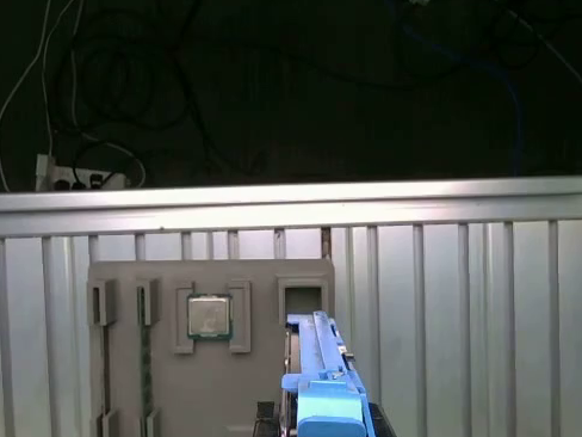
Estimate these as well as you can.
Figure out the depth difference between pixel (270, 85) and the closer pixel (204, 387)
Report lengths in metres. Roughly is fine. 0.8 m
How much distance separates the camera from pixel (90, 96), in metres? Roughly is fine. 1.2 m
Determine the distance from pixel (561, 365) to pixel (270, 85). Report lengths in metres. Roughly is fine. 1.0 m
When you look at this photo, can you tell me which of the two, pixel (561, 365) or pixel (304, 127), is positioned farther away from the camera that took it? pixel (304, 127)
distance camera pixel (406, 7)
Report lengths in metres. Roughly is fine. 1.2 m
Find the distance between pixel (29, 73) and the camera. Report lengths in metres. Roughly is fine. 1.2 m
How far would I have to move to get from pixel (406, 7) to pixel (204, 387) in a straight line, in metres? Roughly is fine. 1.1 m
